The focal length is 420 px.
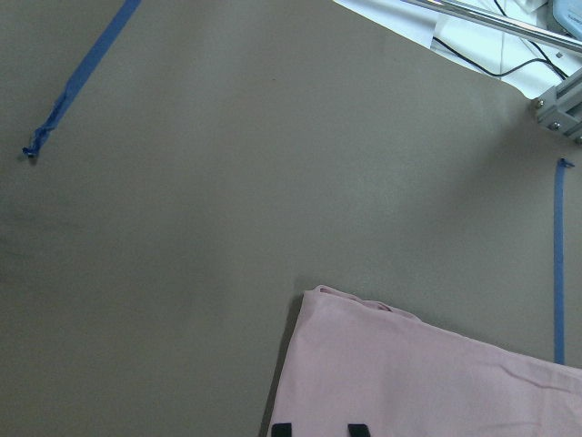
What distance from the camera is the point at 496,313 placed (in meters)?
0.319

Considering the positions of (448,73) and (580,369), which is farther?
(448,73)

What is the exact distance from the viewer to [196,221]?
0.274 metres

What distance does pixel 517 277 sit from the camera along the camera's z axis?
1.109 feet

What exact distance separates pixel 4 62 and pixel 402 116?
0.297 m

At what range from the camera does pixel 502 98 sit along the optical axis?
1.353ft

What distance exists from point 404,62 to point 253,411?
32.0cm

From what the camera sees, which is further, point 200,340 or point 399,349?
point 399,349

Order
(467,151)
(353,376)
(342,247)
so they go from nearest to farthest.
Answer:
(353,376), (342,247), (467,151)

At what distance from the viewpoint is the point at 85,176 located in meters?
0.262

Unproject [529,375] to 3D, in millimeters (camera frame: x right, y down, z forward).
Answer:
(173, 113, 307)

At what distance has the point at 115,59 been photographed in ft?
0.980

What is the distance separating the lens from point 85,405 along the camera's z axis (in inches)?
8.62

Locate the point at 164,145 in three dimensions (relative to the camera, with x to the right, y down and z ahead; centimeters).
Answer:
(-8.6, -5.1, 28.6)

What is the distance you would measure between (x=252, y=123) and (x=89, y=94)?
11.2 centimetres

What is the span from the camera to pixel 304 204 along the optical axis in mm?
303

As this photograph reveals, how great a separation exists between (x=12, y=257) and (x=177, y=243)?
0.089m

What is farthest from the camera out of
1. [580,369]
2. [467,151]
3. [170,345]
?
[467,151]

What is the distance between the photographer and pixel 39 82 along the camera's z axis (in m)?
0.276

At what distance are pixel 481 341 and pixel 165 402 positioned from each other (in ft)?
0.720

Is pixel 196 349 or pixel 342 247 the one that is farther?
pixel 342 247

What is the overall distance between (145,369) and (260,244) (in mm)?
102

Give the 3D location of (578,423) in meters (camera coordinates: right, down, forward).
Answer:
(0.208, 0.147, 0.304)
